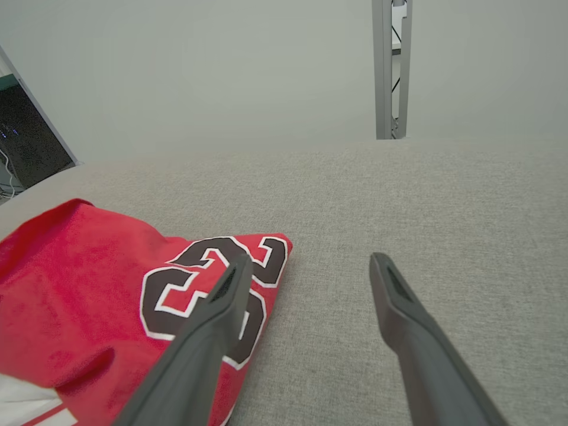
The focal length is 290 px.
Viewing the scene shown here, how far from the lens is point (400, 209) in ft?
0.796

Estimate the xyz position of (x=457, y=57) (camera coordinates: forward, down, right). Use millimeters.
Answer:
(547, -297, 329)

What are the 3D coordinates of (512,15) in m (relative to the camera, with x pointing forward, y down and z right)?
(0.482, -0.342, 0.391)

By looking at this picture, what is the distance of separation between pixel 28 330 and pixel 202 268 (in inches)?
3.76

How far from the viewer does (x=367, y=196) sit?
0.268 m

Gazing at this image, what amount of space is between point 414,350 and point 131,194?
0.397 metres

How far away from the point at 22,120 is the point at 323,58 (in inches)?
64.49

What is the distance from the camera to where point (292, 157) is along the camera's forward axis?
0.387m

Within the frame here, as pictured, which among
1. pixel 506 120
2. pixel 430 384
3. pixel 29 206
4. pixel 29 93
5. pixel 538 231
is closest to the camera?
pixel 430 384

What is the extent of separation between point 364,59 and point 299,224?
49.4cm

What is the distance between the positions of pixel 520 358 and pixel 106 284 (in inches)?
9.31

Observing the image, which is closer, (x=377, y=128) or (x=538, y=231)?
(x=538, y=231)

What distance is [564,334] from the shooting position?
135 millimetres

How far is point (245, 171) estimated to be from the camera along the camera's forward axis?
37.4cm

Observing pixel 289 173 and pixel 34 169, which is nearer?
pixel 289 173

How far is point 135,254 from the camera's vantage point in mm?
189

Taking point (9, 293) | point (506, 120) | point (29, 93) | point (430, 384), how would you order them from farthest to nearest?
1. point (29, 93)
2. point (506, 120)
3. point (9, 293)
4. point (430, 384)

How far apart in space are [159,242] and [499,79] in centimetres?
66.3

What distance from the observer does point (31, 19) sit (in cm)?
76.9

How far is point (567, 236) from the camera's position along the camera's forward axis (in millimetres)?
183

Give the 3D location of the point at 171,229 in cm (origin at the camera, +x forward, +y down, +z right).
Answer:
(29.4, 1.6, -11.1)

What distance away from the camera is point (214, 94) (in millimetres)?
745

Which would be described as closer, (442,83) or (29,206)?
(29,206)
